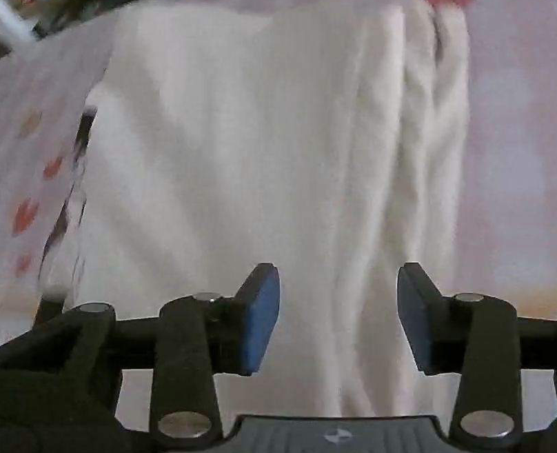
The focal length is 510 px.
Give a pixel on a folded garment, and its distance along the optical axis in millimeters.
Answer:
[249, 135], 292 millimeters

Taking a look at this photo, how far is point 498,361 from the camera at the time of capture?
0.234ft

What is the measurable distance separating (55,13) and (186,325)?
0.661m

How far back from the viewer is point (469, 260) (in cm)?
21.3

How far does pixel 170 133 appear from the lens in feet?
1.049

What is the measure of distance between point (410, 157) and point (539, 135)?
0.065m

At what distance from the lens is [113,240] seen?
12.55 inches

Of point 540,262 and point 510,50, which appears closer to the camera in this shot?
point 540,262

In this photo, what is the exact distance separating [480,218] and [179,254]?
0.160 m

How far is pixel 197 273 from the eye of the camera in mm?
274

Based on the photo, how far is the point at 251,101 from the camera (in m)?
0.300

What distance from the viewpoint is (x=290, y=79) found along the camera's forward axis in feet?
0.958

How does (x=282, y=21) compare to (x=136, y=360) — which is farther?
(x=282, y=21)

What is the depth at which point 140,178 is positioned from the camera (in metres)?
0.319

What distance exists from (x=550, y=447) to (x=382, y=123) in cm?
22.0

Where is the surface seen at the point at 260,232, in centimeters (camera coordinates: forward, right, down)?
(26.4, -0.9, 0.3)

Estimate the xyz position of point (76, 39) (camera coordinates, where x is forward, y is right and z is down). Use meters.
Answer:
(0.521, -0.231, -0.200)

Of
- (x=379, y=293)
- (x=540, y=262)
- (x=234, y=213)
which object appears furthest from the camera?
(x=234, y=213)
